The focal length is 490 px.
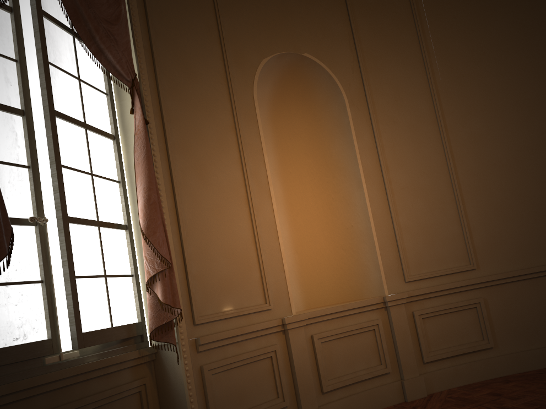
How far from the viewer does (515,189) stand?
4484mm

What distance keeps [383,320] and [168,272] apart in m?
1.99

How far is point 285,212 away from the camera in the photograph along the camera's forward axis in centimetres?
448

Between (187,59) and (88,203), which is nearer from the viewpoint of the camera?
(88,203)

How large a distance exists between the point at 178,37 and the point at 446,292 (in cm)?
307

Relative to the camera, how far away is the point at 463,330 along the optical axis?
425cm

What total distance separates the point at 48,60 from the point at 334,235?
2708 millimetres

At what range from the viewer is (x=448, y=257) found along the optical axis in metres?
4.37

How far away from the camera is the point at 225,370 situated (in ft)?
10.7

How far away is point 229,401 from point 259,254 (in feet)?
3.49

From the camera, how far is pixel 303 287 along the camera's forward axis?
14.4 ft

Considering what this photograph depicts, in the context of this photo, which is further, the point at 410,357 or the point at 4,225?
the point at 410,357

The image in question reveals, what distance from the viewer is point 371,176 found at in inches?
173

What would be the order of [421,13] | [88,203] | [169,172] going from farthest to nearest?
[421,13] → [169,172] → [88,203]

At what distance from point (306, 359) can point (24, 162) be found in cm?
232

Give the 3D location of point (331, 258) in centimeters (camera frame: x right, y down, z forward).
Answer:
(54, 50, 451)

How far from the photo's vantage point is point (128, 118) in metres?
3.44

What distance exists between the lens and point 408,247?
171 inches

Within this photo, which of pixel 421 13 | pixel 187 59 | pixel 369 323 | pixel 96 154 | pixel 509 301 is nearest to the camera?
pixel 96 154

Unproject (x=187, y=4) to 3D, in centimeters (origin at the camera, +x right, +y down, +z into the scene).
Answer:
(-66, -155, 390)

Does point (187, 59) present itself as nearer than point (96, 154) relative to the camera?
No

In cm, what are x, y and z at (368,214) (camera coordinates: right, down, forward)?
(85, 9, 431)

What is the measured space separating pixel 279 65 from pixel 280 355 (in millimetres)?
2568
